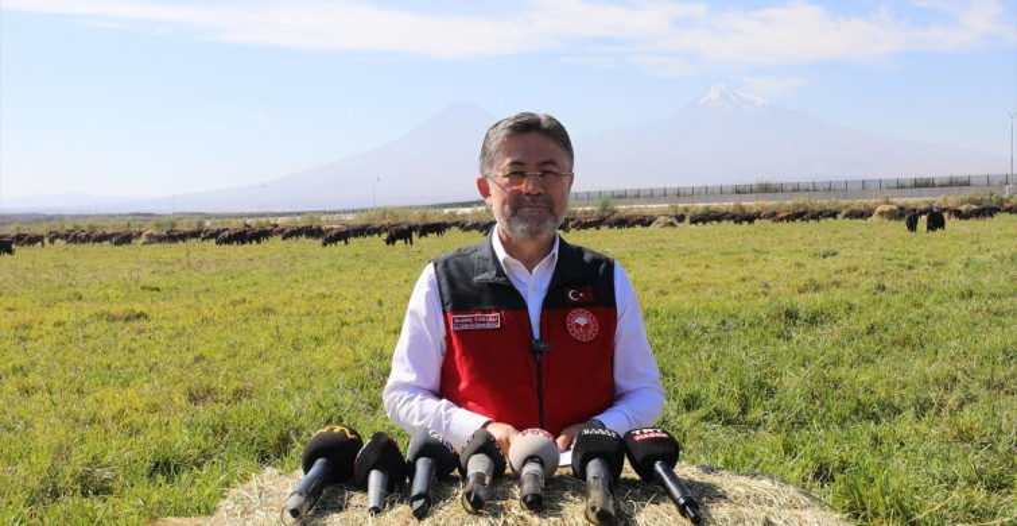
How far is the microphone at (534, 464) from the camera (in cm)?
233.4
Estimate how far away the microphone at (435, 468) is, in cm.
244.3
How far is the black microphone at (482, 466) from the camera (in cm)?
234.8
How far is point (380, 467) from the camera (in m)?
2.45
